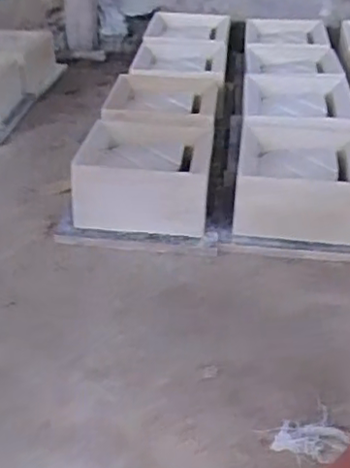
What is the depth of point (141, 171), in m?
0.977
